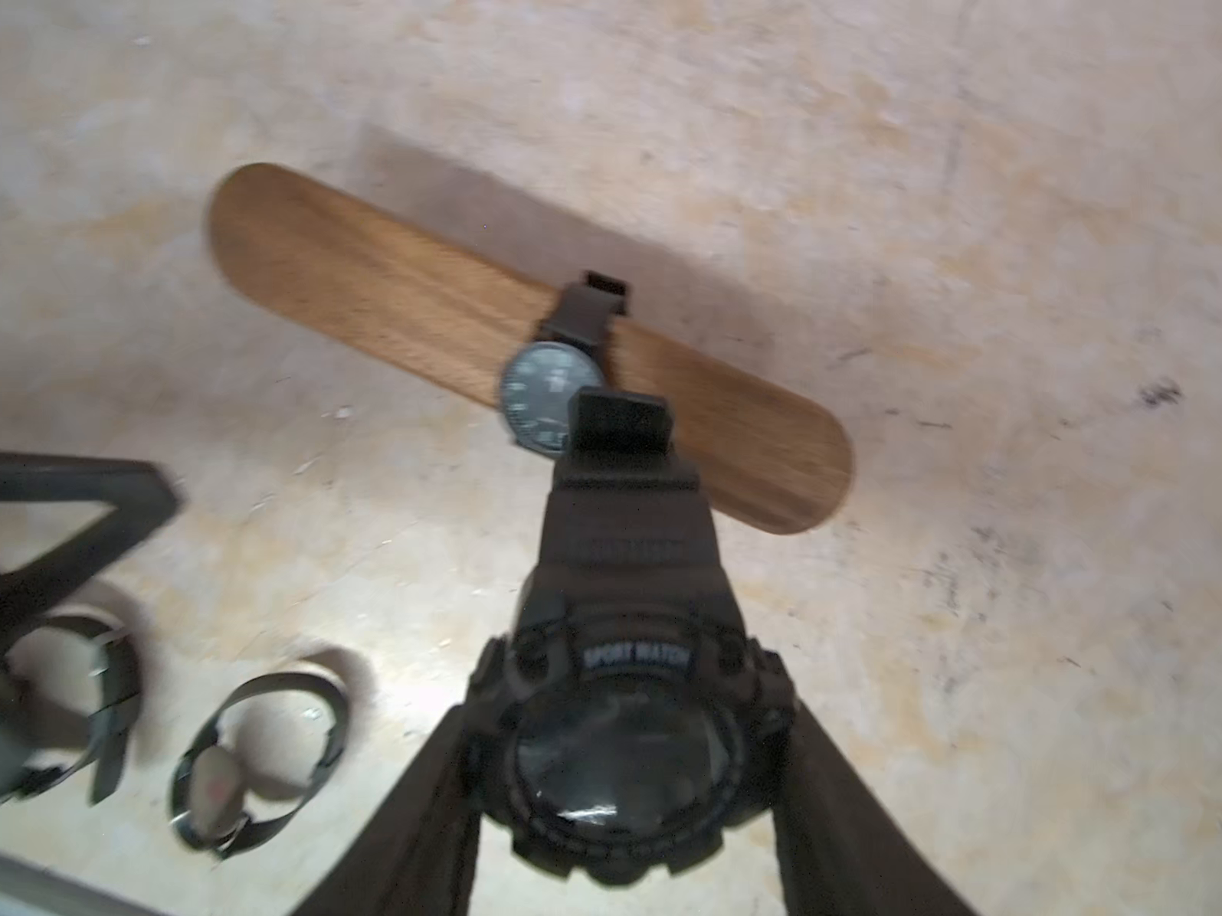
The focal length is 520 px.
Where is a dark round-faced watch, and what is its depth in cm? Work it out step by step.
Location: (556, 365)
Edges: (534, 340), (605, 384)
Span in pixels = sqrt((605 - 534)^2 + (384 - 340)^2) = 84 px
True span ≈ 2.8 cm
Distance from the camera = focal length * true span / span in pixels = 520 * 2.8 / 84 = 17.3 cm
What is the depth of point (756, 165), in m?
0.28
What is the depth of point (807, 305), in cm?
27.9
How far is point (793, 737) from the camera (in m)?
0.08
